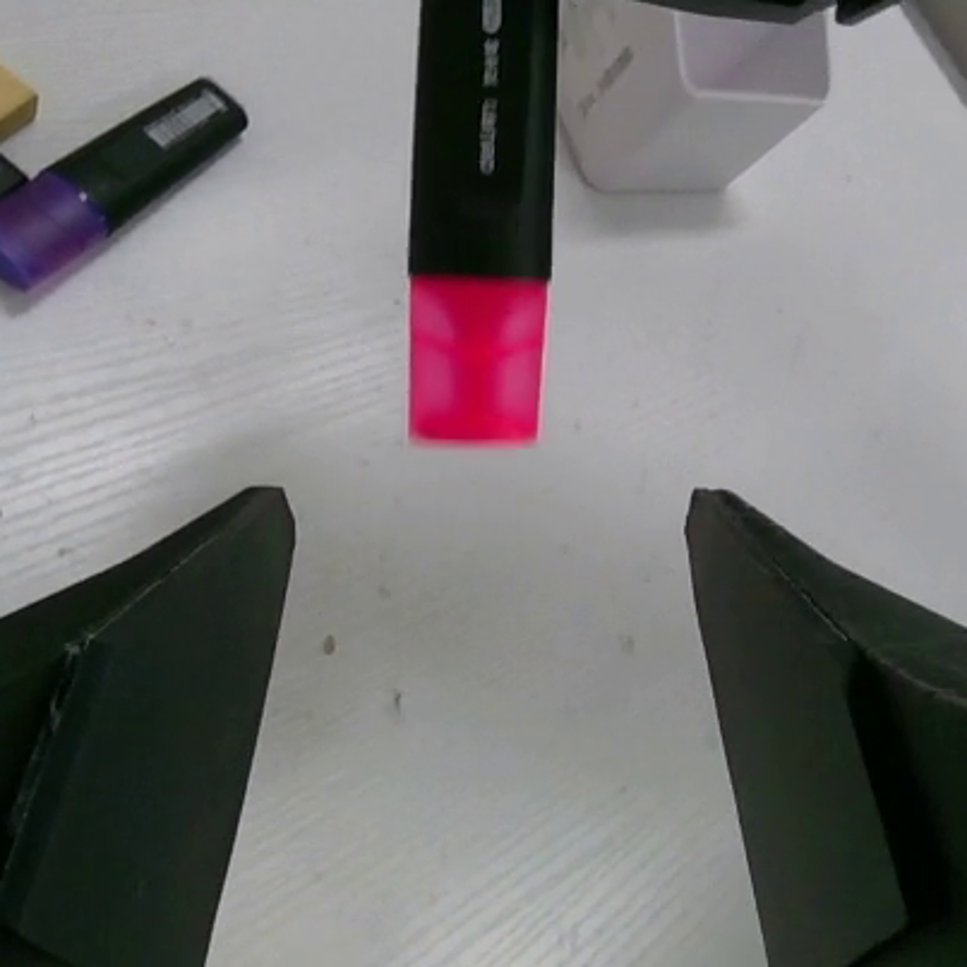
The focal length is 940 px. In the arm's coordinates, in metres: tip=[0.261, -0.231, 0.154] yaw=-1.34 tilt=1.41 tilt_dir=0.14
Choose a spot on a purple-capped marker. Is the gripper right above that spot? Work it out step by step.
Purple-capped marker: at (32, 233)
Going straight down, the gripper lands at: (259, 686)
Gap right in the picture ≈ -0.087 m
Gap up in the picture ≈ 0.117 m
Picture right, in the arm's axes = (cos(yaw), sin(yaw)) = (cos(-1.34), sin(-1.34)) = (0.229, -0.973)
Picture up, in the arm's axes = (-sin(yaw), cos(yaw)) = (0.973, 0.229)
Move = gap right × picture right + gap up × picture up = -0.087 × (0.229, -0.973) + 0.117 × (0.973, 0.229) = (0.094, 0.111) m
New position = tip + move = (0.261, -0.231) + (0.094, 0.111) = (0.355, -0.120) m
Distance to move = √(0.094² + 0.111²) = 0.145 m
Lined up (within 0.02 m)? 0.145 ≥ 0.02, so no
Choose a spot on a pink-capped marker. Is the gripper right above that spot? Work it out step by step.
Pink-capped marker: at (481, 212)
Going straight down, the gripper lands at: (259, 686)
Gap right in the picture ≈ -0.003 m
Gap up in the picture ≈ 0.057 m
Picture right, in the arm's axes = (cos(yaw), sin(yaw)) = (cos(-1.34), sin(-1.34)) = (0.229, -0.973)
Picture up, in the arm's axes = (-sin(yaw), cos(yaw)) = (0.973, 0.229)
Move = gap right × picture right + gap up × picture up = -0.003 × (0.229, -0.973) + 0.057 × (0.973, 0.229) = (0.055, 0.016) m
New position = tip + move = (0.261, -0.231) + (0.055, 0.016) = (0.316, -0.215) m
Distance to move = √(0.055² + 0.016²) = 0.057 m
Lined up (within 0.02 m)? 0.057 ≥ 0.02, so no
